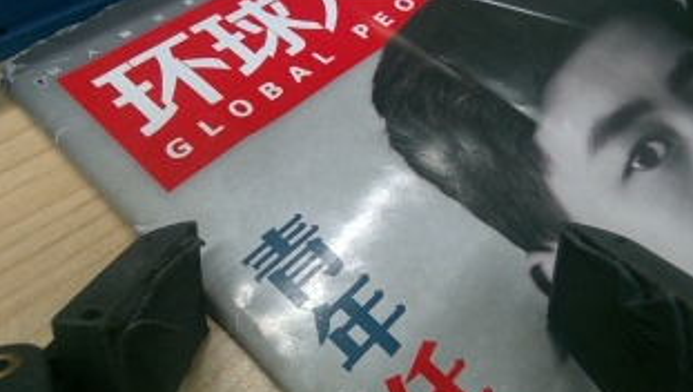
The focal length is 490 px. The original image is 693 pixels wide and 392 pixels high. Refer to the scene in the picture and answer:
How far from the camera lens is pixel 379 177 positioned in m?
0.120

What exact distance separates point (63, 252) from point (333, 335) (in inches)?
2.55

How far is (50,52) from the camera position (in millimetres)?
131

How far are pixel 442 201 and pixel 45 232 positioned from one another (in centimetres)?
9.4

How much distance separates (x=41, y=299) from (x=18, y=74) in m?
0.064

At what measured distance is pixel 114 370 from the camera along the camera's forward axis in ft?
0.196

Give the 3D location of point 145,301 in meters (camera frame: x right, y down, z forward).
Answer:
(-0.029, 0.015, 0.068)

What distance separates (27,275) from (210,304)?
0.044 metres

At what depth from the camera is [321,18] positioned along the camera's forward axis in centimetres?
14.9

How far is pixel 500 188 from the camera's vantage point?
10.9cm

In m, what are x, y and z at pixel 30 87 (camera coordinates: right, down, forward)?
(-0.083, -0.028, 0.125)

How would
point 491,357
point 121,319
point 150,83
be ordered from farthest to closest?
point 150,83 > point 491,357 > point 121,319

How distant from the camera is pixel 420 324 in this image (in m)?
0.101

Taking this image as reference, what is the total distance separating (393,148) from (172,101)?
0.193 feet

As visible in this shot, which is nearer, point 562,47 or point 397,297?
point 397,297

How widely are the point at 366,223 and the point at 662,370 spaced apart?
0.202 feet

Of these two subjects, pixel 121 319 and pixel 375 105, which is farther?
pixel 375 105

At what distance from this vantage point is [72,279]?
4.12 inches

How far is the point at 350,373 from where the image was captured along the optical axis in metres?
0.096

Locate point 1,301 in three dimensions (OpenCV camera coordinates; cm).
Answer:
(-7.5, 2.3, 10.1)

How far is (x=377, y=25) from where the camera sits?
15.0cm

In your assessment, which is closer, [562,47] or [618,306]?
[618,306]

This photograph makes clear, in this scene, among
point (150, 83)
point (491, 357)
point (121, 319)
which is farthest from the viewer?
point (150, 83)
